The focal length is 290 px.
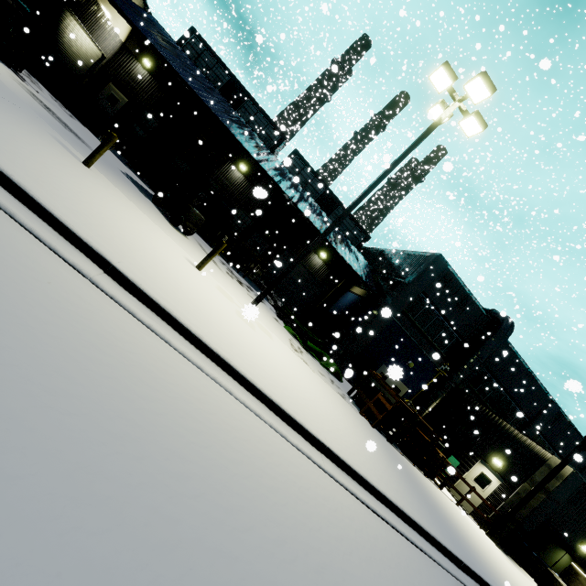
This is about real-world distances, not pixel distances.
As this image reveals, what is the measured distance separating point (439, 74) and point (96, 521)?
41.1 ft

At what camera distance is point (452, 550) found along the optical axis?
6863mm

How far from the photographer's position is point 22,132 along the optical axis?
19.7ft

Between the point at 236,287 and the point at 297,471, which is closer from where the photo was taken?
the point at 297,471

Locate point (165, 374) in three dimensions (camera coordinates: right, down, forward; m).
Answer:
(-1.64, 1.05, 3.75)

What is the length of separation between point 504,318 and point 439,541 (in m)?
18.2

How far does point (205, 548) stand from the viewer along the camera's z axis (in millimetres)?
2334

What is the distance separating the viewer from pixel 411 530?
637 cm

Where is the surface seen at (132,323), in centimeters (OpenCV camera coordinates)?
(-225, 43, 411)

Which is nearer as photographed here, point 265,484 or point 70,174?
point 265,484

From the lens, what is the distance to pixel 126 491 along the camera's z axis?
2193 mm

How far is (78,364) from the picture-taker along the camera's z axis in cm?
278

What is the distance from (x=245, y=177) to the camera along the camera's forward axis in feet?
75.9

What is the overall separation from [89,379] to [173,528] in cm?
149

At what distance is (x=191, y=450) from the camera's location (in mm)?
3062

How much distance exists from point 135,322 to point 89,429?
206 centimetres

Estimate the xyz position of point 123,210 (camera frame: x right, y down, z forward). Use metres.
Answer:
(-4.36, -2.13, 7.52)

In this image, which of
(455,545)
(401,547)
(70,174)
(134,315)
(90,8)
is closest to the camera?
(134,315)

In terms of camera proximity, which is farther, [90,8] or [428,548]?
[90,8]

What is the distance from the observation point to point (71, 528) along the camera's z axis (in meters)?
1.75

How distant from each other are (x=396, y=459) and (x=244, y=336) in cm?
759

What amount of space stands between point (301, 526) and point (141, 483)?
2191 millimetres

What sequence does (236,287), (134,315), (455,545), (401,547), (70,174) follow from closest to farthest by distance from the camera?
(134,315) → (401,547) → (70,174) → (455,545) → (236,287)
